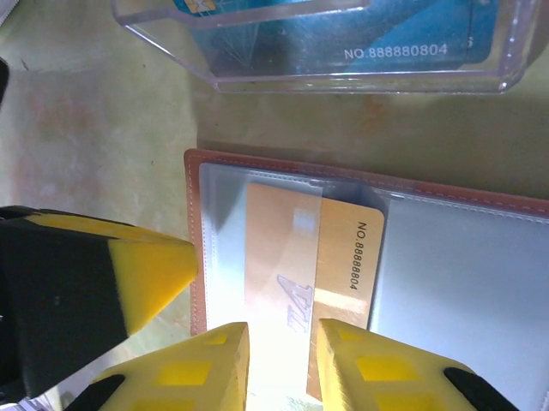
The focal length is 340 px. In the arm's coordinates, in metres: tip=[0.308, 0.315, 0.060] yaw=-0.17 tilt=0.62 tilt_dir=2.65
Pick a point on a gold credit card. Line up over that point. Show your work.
Gold credit card: pixel (343, 257)
Going straight down, the gripper lands at: (334, 288)
Offset right in the image: about 0.003 m
Offset up in the image: about 0.013 m
Image right, in the arm's axes = (cos(yaw), sin(yaw)) = (cos(-0.17), sin(-0.17)) = (0.986, -0.169)
Image up, in the arm's axes = (-sin(yaw), cos(yaw)) = (0.169, 0.986)
Move = offset right * image right + offset up * image up = 0.003 * (0.986, -0.169) + 0.013 * (0.169, 0.986) = (0.005, 0.012) m
New position = tip + move = (0.308, 0.315) + (0.005, 0.012) = (0.313, 0.327) m
Length of the move = sqrt(0.005^2 + 0.012^2) = 0.013 m
Lined up before the move (within 0.02 m)? 0.013 < 0.02, so yes
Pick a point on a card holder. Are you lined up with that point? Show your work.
Card holder: pixel (227, 257)
Going straight down, the gripper lands at: (334, 288)
Offset right in the image: about -0.051 m
Offset up in the image: about 0.000 m
Image right, in the arm's axes = (cos(yaw), sin(yaw)) = (cos(-0.17), sin(-0.17)) = (0.986, -0.169)
Image up, in the arm's axes = (-sin(yaw), cos(yaw)) = (0.169, 0.986)
Move = offset right * image right + offset up * image up = -0.051 * (0.986, -0.169) + 0.000 * (0.169, 0.986) = (-0.050, 0.009) m
New position = tip + move = (0.308, 0.315) + (-0.050, 0.009) = (0.258, 0.324) m
Length of the move = sqrt((-0.050)^2 + 0.009^2) = 0.051 m
Lined up (within 0.02 m)? 0.051 >= 0.02, so no
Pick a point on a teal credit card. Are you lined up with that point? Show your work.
Teal credit card: pixel (343, 38)
Going straight down, the gripper lands at: (334, 288)
Offset right in the image: about 0.004 m
Offset up in the image: about 0.080 m
Image right, in the arm's axes = (cos(yaw), sin(yaw)) = (cos(-0.17), sin(-0.17)) = (0.986, -0.169)
Image up, in the arm's axes = (-sin(yaw), cos(yaw)) = (0.169, 0.986)
Move = offset right * image right + offset up * image up = 0.004 * (0.986, -0.169) + 0.080 * (0.169, 0.986) = (0.017, 0.078) m
New position = tip + move = (0.308, 0.315) + (0.017, 0.078) = (0.325, 0.393) m
Length of the move = sqrt(0.017^2 + 0.078^2) = 0.080 m
Lined up (within 0.02 m)? 0.080 >= 0.02, so no
